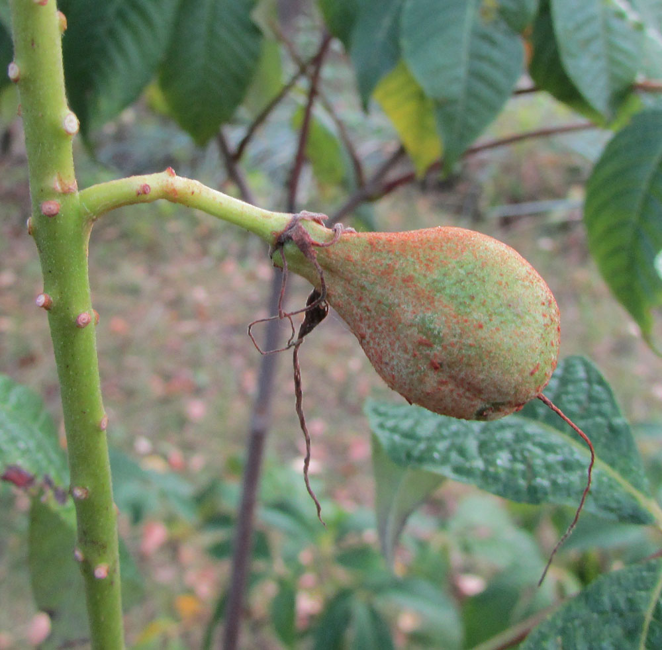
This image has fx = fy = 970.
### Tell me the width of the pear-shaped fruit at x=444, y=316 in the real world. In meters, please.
About 0.026 m

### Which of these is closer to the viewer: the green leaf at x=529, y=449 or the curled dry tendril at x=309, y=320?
The curled dry tendril

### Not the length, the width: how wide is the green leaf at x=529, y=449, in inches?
About 1.1 in

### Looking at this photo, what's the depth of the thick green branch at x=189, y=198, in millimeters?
About 132 mm

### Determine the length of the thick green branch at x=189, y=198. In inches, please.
About 1.4 in

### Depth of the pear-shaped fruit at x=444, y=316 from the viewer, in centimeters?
About 13.7 cm

